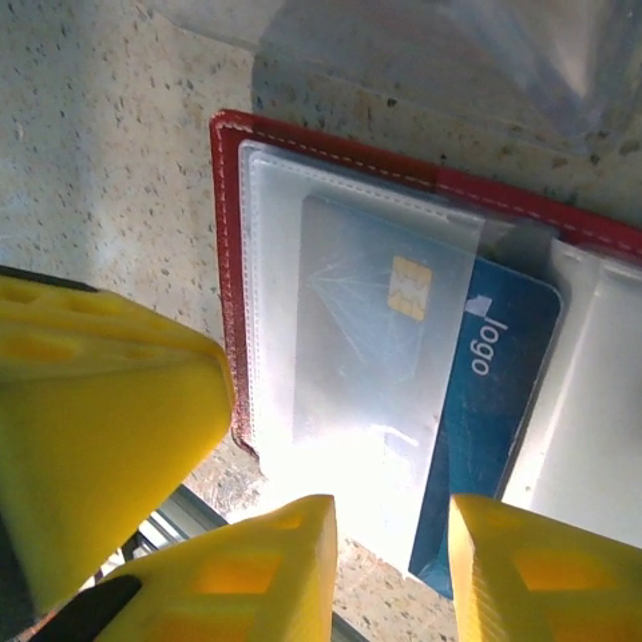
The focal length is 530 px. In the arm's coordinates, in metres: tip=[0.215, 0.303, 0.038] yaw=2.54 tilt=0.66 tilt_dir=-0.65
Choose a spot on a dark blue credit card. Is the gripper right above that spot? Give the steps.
Dark blue credit card: pixel (496, 388)
Spot straight below the gripper: (448, 465)
Offset right in the image ≈ 0.008 m
Offset up in the image ≈ 0.021 m
Image right, in the arm's axes = (cos(yaw), sin(yaw)) = (cos(2.54), sin(2.54)) = (-0.824, 0.566)
Image up, in the arm's axes = (-sin(yaw), cos(yaw)) = (-0.566, -0.824)
Move = offset right × image right + offset up × image up = 0.008 × (-0.824, 0.566) + 0.021 × (-0.566, -0.824) = (-0.018, -0.013) m
Target = tip + move = (0.215, 0.303) + (-0.018, -0.013) = (0.197, 0.290) m
Length of the move = √((-0.018)² + (-0.013)²) = 0.022 m
Lined up (within 0.02 m)? 0.022 ≥ 0.02, so no
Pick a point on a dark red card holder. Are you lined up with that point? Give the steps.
Dark red card holder: pixel (229, 268)
Spot straight below the gripper: (448, 465)
Offset right in the image ≈ -0.069 m
Offset up in the image ≈ 0.029 m
Image right, in the arm's axes = (cos(yaw), sin(yaw)) = (cos(2.54), sin(2.54)) = (-0.824, 0.566)
Image up, in the arm's axes = (-sin(yaw), cos(yaw)) = (-0.566, -0.824)
Move = offset right × image right + offset up × image up = -0.069 × (-0.824, 0.566) + 0.029 × (-0.566, -0.824) = (0.040, -0.063) m
Target = tip + move = (0.215, 0.303) + (0.040, -0.063) = (0.255, 0.240) m
Length of the move = √(0.040² + (-0.063)²) = 0.075 m
Lined up (within 0.02 m)? 0.075 ≥ 0.02, so no
